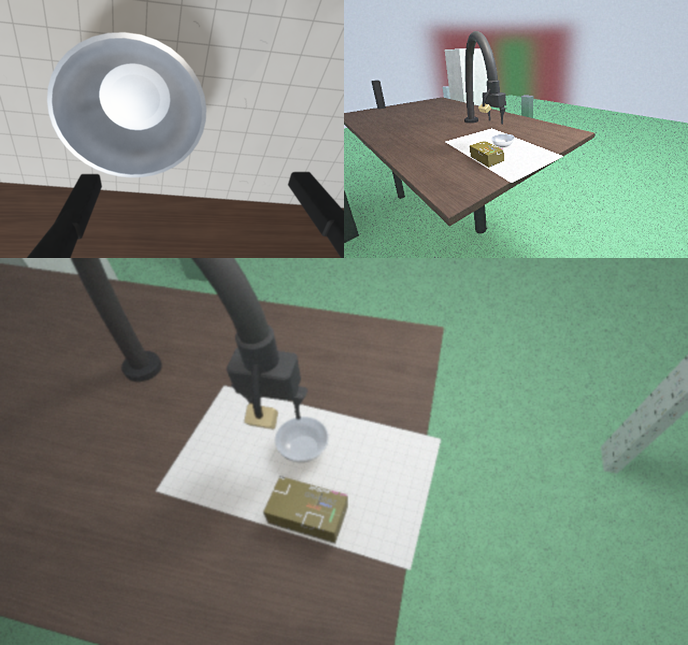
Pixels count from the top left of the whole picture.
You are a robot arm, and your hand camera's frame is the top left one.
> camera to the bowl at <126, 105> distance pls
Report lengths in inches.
Maybe 7.5 in.
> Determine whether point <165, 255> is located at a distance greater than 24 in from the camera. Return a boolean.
false
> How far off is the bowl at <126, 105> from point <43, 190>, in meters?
Just about 0.143 m.
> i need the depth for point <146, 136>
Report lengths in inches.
I'd estimate 7.9 in.
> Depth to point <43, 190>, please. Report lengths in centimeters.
Approximately 24.3 cm.
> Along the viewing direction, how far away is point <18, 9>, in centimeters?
Roughly 16.0 cm.
